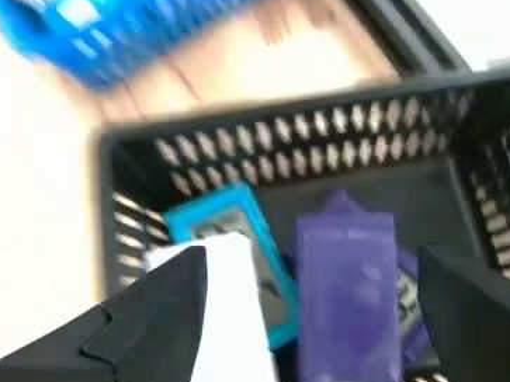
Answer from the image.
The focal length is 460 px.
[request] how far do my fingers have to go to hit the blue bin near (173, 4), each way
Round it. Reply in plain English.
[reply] Seen from the gripper's frame, the fingertips reach the blue bin by moving 5 cm to the left, 6 cm up and 10 cm forward.
